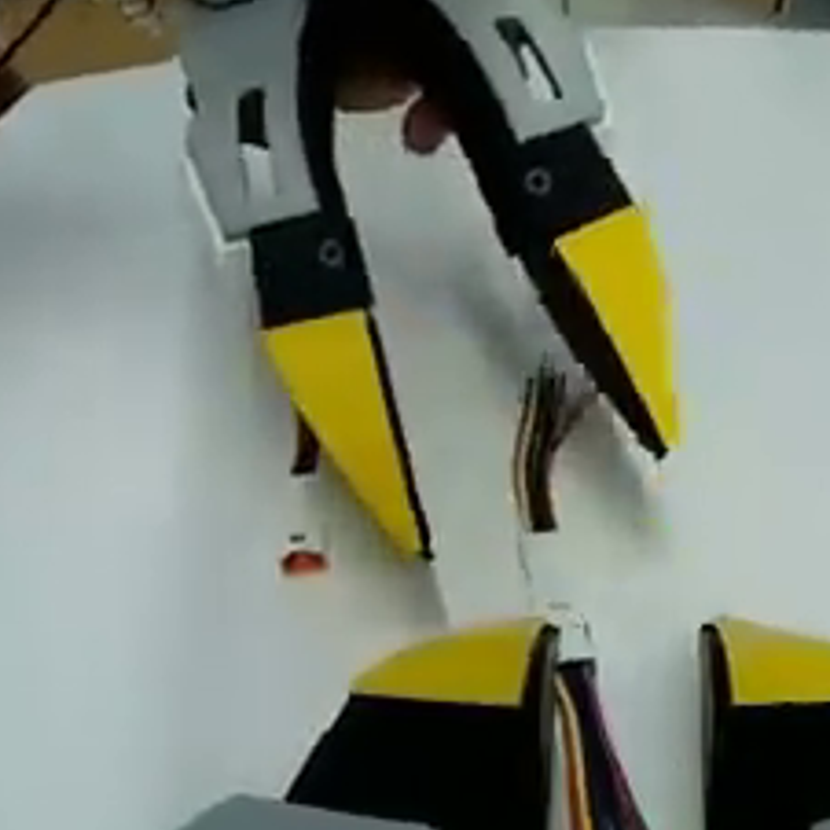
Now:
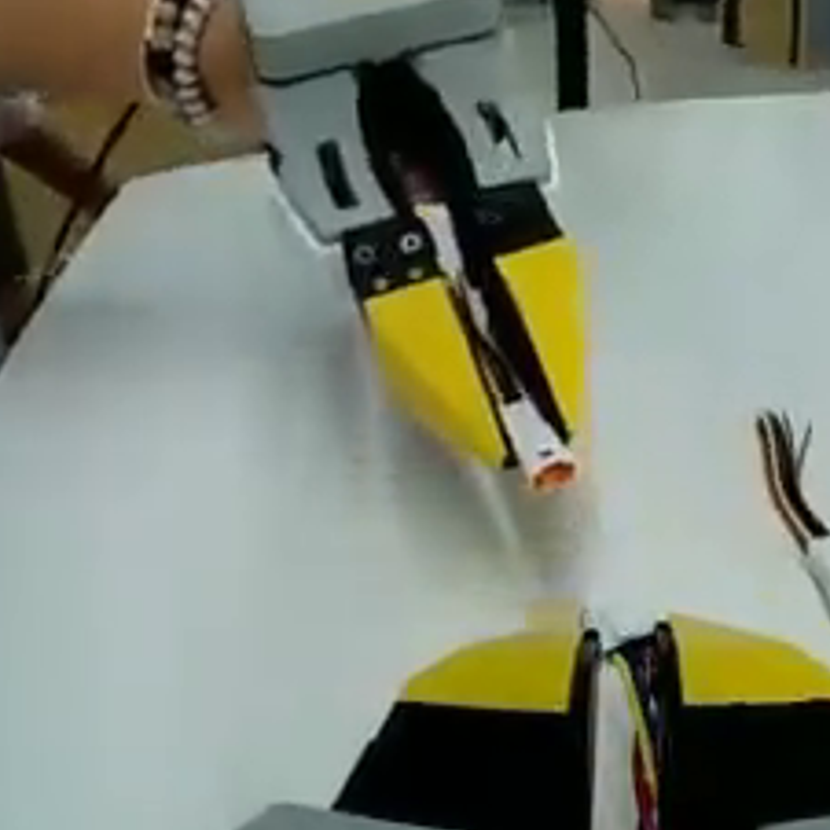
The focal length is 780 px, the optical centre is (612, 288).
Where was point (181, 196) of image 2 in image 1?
[74, 97]
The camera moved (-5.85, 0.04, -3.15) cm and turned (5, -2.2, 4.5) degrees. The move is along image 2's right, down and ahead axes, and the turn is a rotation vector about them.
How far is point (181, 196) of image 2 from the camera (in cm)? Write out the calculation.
In image 1: (74, 97)
Lens distortion: too large to triangulate
Depth by eye ≈ 48.2 cm
